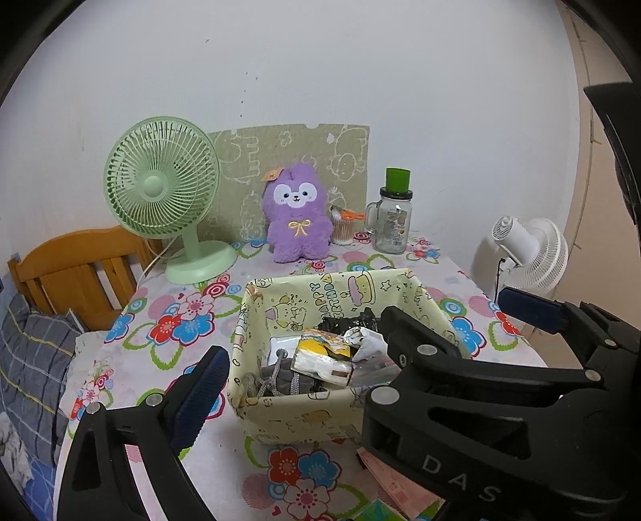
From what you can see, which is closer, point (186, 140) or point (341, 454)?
point (341, 454)

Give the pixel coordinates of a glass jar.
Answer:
(393, 225)

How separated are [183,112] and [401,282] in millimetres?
589

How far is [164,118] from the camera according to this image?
0.840ft

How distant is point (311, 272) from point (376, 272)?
8.22 inches

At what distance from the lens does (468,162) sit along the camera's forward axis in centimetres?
58.0

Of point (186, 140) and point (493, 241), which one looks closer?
point (186, 140)

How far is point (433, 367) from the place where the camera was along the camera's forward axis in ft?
0.220

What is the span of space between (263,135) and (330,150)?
16.2 centimetres

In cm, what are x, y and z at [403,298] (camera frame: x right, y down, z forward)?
(9.8, 2.2, 29.1)

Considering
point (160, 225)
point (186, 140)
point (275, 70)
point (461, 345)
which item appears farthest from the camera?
point (275, 70)

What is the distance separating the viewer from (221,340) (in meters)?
0.322

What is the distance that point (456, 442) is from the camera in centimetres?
4.3

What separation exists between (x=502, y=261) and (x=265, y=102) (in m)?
0.783

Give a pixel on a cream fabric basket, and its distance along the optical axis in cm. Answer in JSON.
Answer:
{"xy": [321, 419], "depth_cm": 16.2}

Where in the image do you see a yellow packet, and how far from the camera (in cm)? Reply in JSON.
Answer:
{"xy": [325, 353], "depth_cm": 19.3}

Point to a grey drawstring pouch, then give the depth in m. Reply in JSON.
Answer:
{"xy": [281, 381], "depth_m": 0.204}

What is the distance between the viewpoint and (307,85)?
0.432 metres

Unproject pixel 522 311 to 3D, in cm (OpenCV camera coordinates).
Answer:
(12.9, 2.1, 12.1)

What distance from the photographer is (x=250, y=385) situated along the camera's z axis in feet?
0.570

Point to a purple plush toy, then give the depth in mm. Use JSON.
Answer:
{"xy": [299, 217], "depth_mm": 479}

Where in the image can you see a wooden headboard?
[76, 265]

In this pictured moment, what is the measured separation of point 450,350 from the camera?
0.077 m
